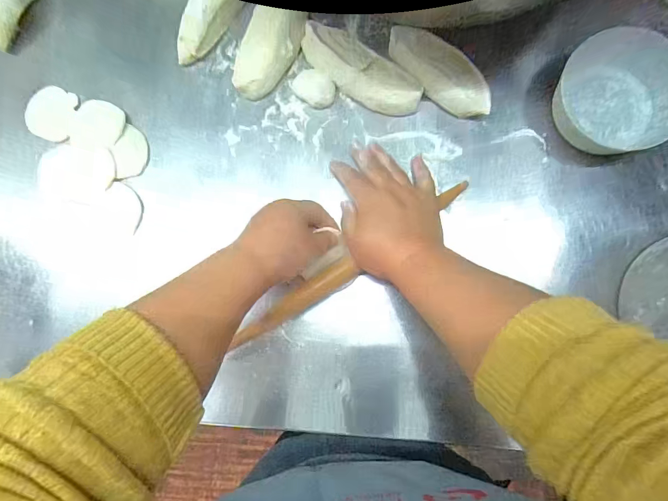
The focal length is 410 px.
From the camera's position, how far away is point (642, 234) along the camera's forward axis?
0.41 meters

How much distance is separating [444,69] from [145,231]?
1.178ft

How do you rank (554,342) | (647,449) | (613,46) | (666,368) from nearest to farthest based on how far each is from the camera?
(647,449) → (666,368) → (554,342) → (613,46)

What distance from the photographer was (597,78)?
1.382 ft

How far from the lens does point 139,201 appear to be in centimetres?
45.0

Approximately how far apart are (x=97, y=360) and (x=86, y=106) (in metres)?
0.36

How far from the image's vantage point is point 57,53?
477mm

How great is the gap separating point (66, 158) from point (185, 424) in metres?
0.35

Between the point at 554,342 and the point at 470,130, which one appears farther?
the point at 470,130

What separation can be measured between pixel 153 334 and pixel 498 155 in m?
0.37

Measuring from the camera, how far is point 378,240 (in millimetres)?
373

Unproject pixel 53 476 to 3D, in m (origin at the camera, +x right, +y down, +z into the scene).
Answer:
(-0.125, 0.100, 0.185)

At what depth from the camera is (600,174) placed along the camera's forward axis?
1.385 ft

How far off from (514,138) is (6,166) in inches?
21.87

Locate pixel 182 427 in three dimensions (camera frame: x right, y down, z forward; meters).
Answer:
(-0.090, 0.105, 0.245)

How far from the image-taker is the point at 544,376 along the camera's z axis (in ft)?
0.77

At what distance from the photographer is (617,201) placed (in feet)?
1.38

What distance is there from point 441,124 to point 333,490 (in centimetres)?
35.5

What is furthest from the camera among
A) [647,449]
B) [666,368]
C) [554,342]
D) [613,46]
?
[613,46]

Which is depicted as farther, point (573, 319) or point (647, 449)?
point (573, 319)

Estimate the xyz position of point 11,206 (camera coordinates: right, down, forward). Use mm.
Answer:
(-353, -48, 454)

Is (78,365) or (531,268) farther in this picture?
(531,268)

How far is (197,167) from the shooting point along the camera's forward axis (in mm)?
452
